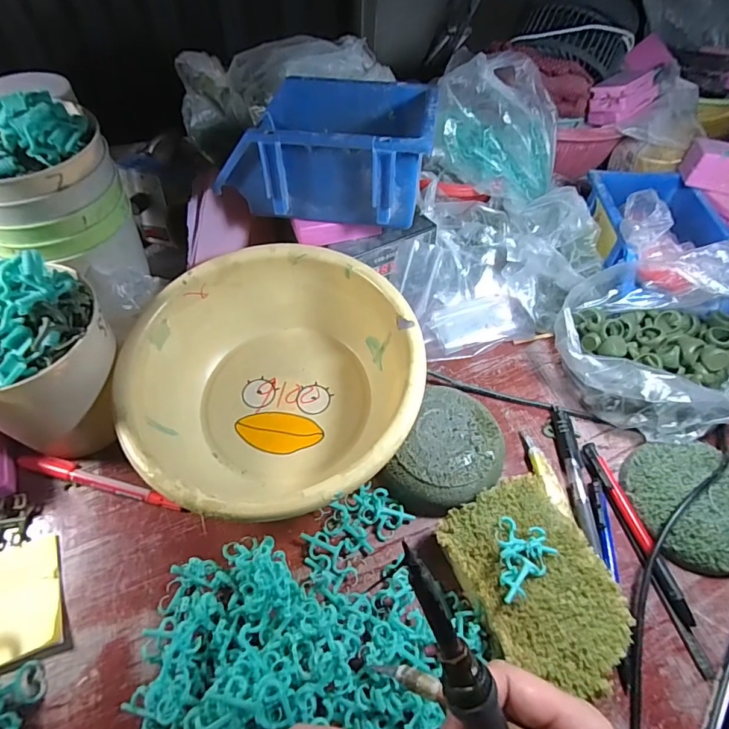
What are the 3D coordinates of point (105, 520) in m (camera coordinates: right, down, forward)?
(-0.199, 0.120, 0.354)

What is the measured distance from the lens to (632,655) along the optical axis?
12.11 inches

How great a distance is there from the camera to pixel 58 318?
30.5cm

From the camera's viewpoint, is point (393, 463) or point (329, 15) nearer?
point (393, 463)

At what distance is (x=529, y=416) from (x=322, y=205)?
26.6 centimetres

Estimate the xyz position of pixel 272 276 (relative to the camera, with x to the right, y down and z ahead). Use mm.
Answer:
(-84, -80, 419)

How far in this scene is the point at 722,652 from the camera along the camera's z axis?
12.45 inches

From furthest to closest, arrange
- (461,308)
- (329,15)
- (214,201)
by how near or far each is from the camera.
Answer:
(329,15), (461,308), (214,201)

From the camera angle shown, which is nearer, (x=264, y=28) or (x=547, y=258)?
(x=547, y=258)

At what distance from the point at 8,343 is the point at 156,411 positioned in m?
0.111

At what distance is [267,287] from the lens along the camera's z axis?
0.425 metres

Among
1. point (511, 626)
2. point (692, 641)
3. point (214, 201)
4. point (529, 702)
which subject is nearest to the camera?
point (529, 702)

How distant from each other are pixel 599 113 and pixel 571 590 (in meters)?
0.555

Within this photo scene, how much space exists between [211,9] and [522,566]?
48.80 inches

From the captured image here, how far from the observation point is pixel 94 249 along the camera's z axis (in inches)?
14.40

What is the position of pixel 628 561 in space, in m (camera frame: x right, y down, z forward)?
(0.204, 0.152, 0.355)

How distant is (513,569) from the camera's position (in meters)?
0.301

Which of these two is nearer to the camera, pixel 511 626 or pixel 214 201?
pixel 511 626

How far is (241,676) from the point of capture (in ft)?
0.848

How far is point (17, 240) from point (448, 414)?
0.350m

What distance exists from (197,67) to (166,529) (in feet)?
1.810

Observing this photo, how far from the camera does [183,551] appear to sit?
34.6 cm

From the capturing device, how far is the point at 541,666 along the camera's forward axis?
0.282 m
